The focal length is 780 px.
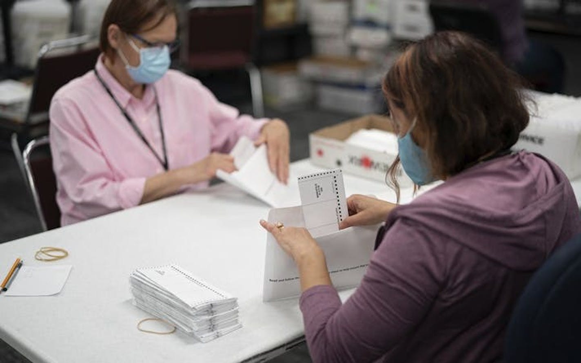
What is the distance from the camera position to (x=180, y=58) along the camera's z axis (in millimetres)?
4629

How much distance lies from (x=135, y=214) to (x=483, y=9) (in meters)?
2.20

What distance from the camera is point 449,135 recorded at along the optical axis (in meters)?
1.22

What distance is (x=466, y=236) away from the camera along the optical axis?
3.84ft

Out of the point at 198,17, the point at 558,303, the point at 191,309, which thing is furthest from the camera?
the point at 198,17

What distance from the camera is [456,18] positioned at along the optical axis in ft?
12.2

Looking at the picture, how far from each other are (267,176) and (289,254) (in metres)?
0.70

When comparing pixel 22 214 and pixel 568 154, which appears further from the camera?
pixel 22 214

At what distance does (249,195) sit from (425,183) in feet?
2.71

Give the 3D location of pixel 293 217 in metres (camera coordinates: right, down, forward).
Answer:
(0.01, 0.07, 1.63)

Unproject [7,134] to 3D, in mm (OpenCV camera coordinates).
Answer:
(-1417, -236, 3893)

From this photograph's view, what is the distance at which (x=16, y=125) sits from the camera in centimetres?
338

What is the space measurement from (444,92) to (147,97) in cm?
129

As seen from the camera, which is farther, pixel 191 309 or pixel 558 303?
pixel 191 309

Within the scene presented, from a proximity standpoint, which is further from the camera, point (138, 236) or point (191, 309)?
point (138, 236)

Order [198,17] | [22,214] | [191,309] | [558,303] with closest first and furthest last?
[558,303]
[191,309]
[22,214]
[198,17]

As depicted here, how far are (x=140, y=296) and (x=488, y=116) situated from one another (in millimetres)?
750

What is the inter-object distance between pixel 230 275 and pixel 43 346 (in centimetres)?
43

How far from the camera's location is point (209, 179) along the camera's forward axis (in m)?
2.16

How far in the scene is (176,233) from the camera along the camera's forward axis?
190 centimetres

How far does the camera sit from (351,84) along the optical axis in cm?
534

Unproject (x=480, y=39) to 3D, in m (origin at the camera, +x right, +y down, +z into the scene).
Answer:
(0.32, -0.24, 1.32)

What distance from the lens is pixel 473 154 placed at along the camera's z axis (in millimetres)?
1247
